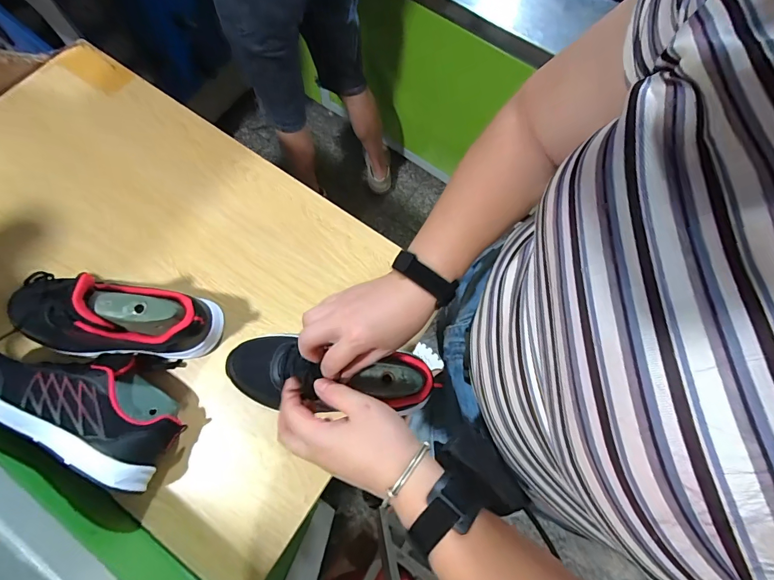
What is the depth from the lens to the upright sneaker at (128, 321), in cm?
47.1
